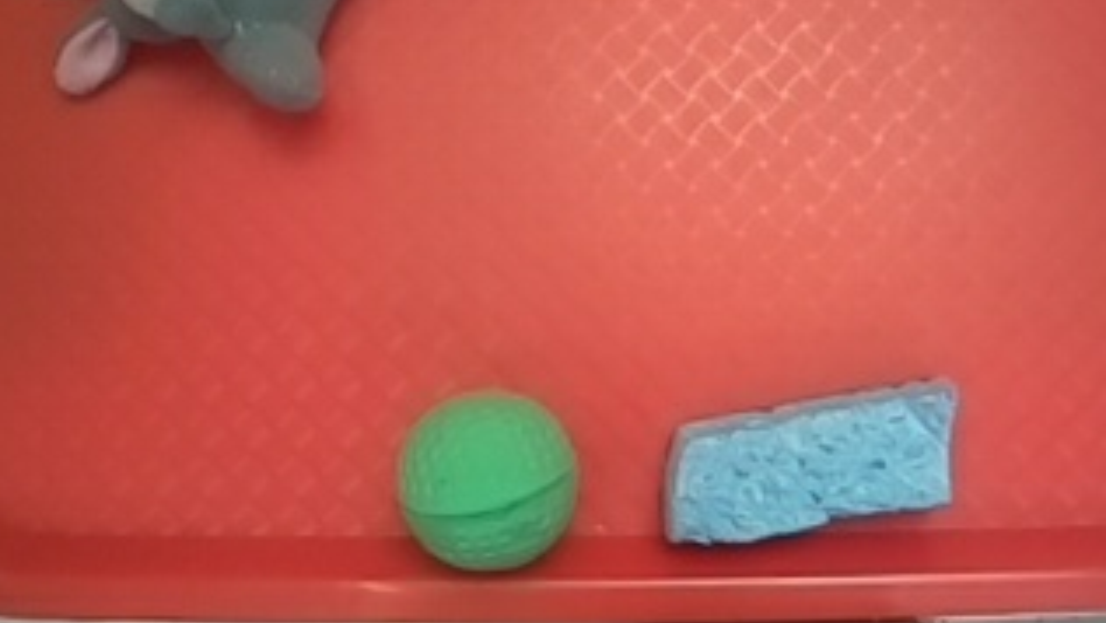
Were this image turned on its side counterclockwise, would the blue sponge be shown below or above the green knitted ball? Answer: above
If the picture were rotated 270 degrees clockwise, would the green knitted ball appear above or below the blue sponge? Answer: below
